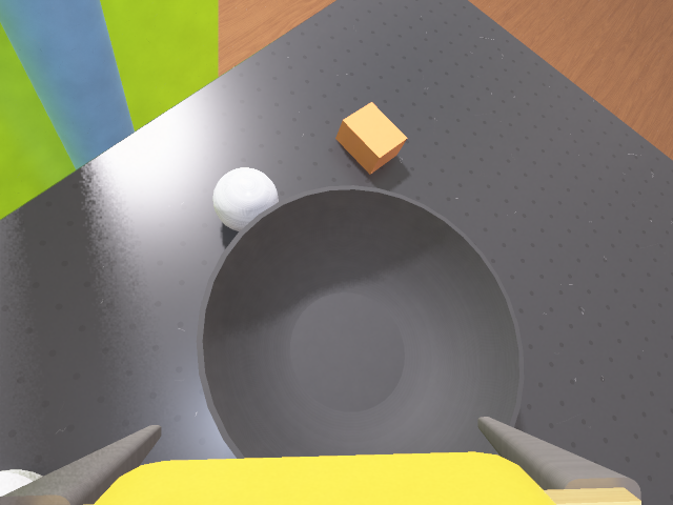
Query: From this vantage point, how far off is the bowl at (357, 331) in m?
Result: Close to 0.298 meters.
Query: Is the block at (370, 137) less than 0.49 meters from the camera?
Result: yes
Query: Point (294, 167) closer than the ball at (243, 197)?
Result: no
Query: I want the one farther from the camera, point (44, 413) or point (633, 26).
Result: Point (633, 26) is the farther one.
Query: Of point (441, 249) and point (199, 3), which sits deeper in the scene?
Result: That would be point (199, 3).
Query: At what distance from the camera does point (176, 146) appear in m?
Result: Somewhere near 0.324 meters.
